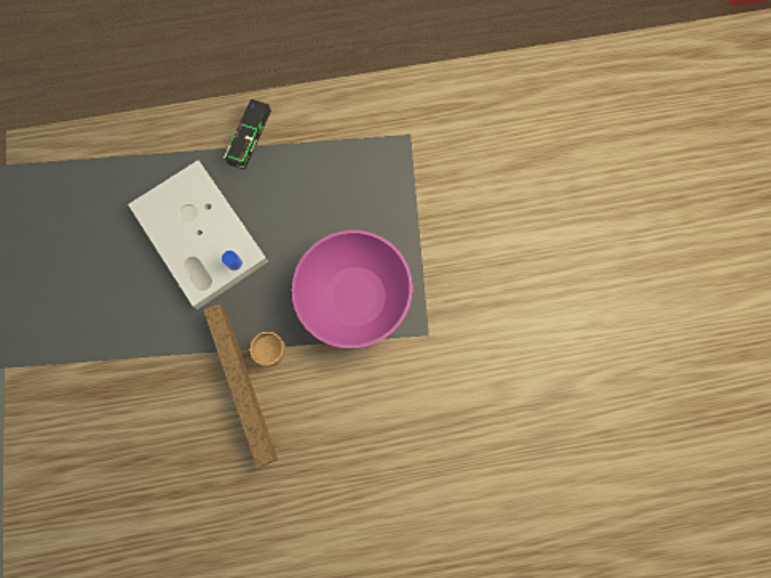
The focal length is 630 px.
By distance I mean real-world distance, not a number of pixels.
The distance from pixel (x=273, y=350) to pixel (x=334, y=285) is 0.09 m.
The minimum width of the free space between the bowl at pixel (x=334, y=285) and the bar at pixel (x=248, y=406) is 0.07 m.
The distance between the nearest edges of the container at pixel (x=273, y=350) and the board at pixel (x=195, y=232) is 0.07 m.
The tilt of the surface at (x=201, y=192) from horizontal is 0°.
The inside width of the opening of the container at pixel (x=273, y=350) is 0.03 m.
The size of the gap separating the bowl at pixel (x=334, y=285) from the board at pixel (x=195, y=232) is 0.05 m.
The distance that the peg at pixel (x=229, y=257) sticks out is 0.02 m.
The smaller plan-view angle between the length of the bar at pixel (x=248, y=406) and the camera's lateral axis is 67°.
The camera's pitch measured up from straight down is 13°.
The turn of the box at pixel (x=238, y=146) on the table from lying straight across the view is 71°.
